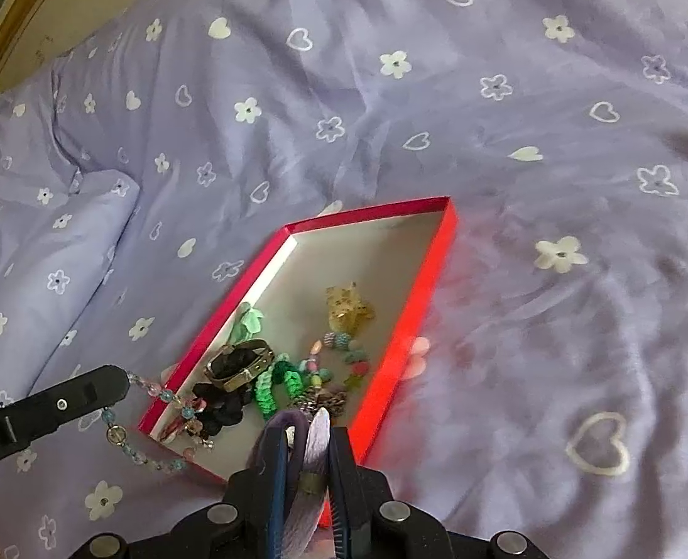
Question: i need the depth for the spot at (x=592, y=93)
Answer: 37.7 centimeters

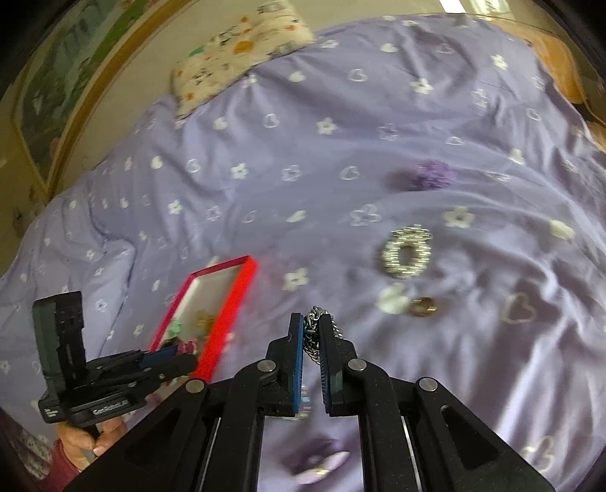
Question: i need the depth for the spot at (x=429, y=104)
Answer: 36.1 centimeters

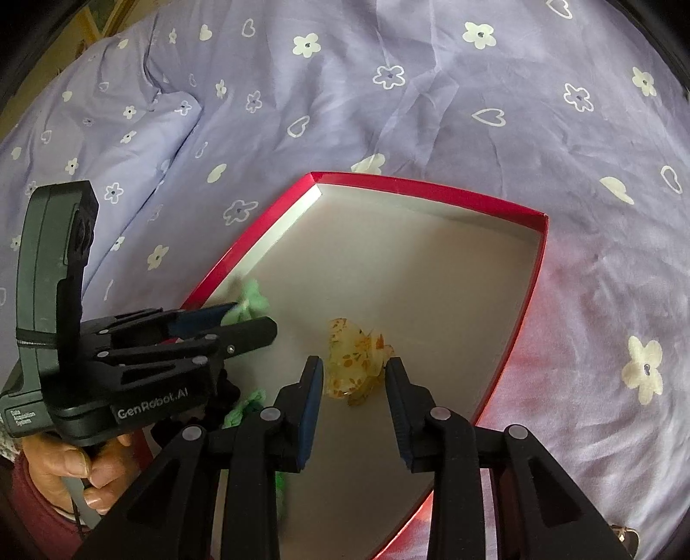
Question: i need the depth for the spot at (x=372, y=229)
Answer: 19.5 centimeters

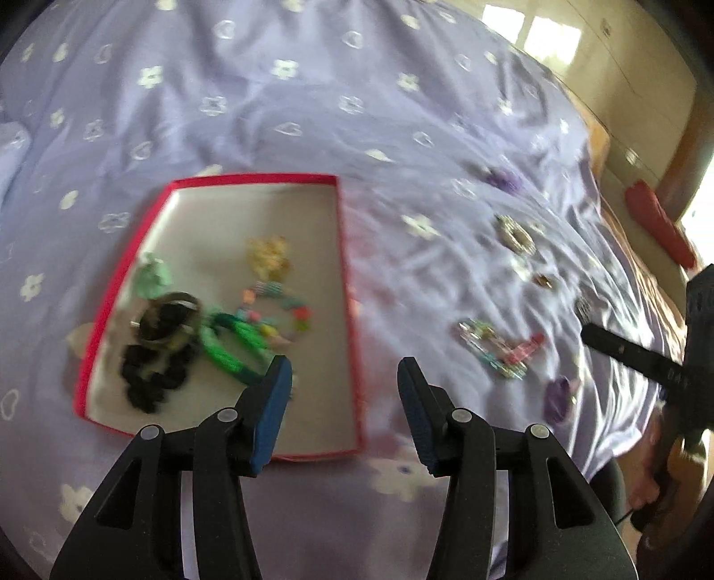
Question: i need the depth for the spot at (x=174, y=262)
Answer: 23.5 centimeters

